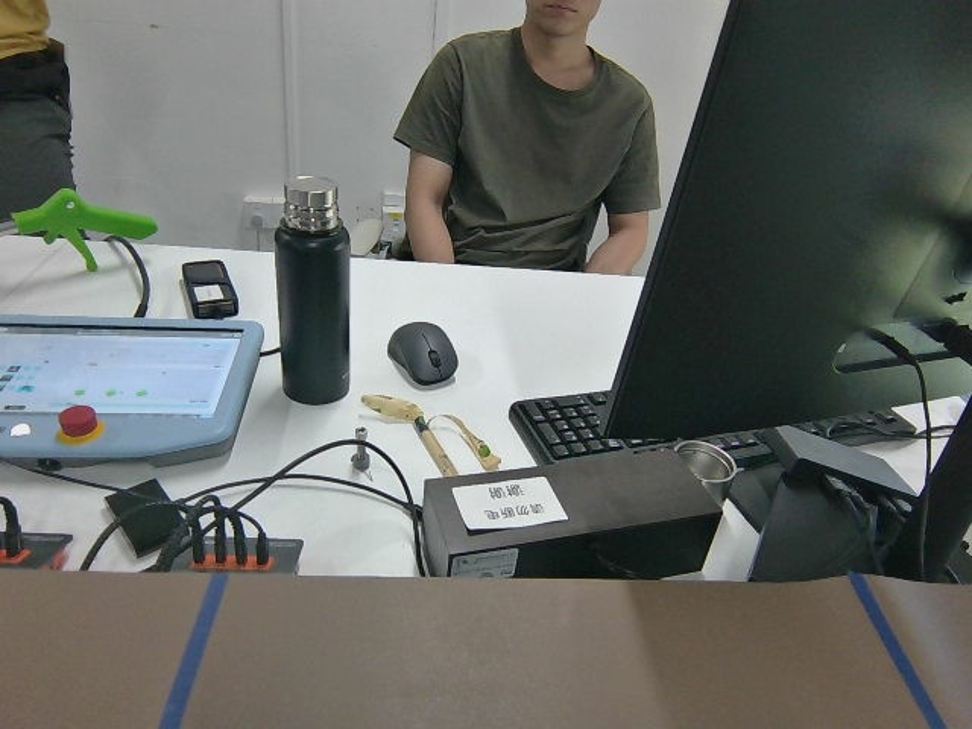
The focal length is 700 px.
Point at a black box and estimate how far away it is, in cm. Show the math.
Position in the image: (643, 520)
Endpoints: (424, 514), (720, 514)
Apparent span = 720 − 424 = 296 px
Physical span ≈ 23.4 cm
Distance from the camera = focal length × physical span ÷ apparent span = 700 × 23.4 ÷ 296 = 55.3 cm
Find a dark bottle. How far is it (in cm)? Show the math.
Position in the image: (312, 239)
Endpoints: (312, 176), (312, 403)
Apparent span = 403 − 176 = 227 px
Physical span ≈ 23.0 cm
Distance from the camera = focal length × physical span ÷ apparent span = 700 × 23.0 ÷ 227 = 70.9 cm
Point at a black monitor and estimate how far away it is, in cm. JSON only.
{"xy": [817, 224], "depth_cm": 44.2}
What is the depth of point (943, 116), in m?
0.423
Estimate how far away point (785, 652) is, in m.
0.407
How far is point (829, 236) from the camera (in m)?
0.451
